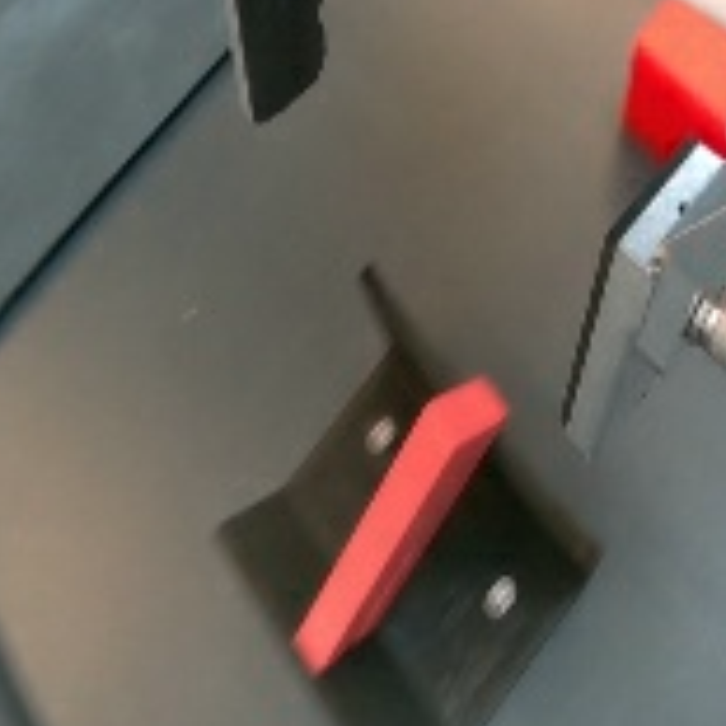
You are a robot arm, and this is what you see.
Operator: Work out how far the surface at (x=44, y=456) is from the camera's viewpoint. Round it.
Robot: 15 in
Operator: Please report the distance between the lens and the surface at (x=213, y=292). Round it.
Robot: 15 in
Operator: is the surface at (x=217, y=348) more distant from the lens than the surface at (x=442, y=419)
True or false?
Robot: True
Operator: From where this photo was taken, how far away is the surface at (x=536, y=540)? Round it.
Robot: 12 in
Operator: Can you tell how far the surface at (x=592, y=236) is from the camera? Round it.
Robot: 14 in
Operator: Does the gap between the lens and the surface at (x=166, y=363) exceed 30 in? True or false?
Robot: False
